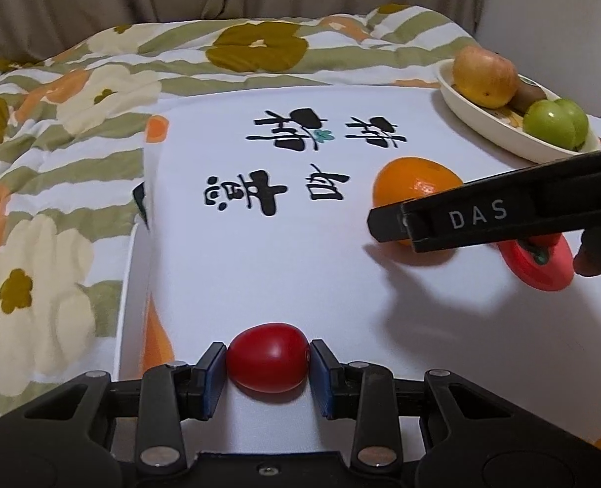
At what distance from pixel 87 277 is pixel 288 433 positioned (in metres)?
0.407

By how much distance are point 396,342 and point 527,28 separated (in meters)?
1.416

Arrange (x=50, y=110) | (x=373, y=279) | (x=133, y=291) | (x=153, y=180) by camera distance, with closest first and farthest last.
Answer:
(x=133, y=291) → (x=373, y=279) → (x=153, y=180) → (x=50, y=110)

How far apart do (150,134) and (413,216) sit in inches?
9.53

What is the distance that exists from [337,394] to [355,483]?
0.163 feet

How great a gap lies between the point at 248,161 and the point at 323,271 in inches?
4.43

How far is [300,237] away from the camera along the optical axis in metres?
0.219

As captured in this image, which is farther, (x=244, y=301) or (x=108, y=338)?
(x=108, y=338)

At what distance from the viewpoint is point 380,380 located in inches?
3.83

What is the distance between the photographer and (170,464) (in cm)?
5.5

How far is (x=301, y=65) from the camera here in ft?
2.667

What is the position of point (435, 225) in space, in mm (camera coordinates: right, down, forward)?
(48, -7, 125)

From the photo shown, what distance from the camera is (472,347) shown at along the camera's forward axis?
0.174 meters

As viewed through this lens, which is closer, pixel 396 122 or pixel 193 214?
pixel 193 214

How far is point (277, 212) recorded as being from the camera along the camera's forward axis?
0.761 ft

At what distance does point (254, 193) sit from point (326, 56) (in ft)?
2.323

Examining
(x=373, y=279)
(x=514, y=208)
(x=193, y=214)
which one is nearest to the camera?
(x=514, y=208)

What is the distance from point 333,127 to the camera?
1.006 ft

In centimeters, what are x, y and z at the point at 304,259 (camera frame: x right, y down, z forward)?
(0.2, 0.9, 20.7)

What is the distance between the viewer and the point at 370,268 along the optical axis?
20.6 centimetres

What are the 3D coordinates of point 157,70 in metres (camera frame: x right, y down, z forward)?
(-0.339, -0.431, 0.783)

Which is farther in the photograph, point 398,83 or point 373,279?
point 398,83

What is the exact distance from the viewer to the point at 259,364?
13.7cm
